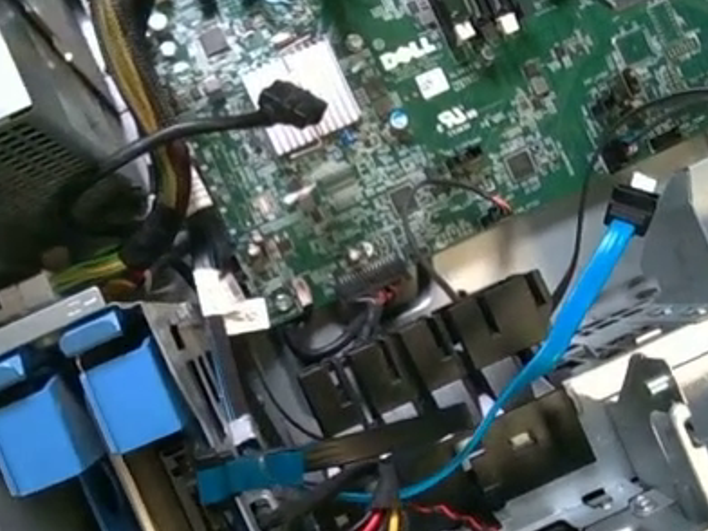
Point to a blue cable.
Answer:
(568,324)

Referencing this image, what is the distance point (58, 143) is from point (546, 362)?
17.3cm

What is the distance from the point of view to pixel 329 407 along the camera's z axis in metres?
0.27

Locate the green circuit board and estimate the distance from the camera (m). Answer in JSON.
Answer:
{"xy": [513, 87], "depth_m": 0.361}

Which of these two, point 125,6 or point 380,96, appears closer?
point 125,6

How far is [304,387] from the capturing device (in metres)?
0.27

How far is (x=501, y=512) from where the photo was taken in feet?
0.85

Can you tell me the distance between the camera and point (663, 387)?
211mm

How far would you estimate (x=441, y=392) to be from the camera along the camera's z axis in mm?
271

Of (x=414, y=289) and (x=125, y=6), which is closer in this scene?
(x=125, y=6)

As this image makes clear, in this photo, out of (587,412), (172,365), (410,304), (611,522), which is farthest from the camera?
(410,304)

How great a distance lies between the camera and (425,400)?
0.902 ft

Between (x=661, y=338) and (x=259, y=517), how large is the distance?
0.17m

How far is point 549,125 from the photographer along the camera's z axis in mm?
362

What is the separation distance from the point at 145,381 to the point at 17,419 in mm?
39

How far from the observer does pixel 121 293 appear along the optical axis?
11.34 inches

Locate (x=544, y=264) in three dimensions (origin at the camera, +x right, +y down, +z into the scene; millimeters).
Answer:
(97, 0, 374)

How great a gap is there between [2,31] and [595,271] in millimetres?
195

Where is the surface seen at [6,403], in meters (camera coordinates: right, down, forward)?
(-0.102, 0.041, 0.199)
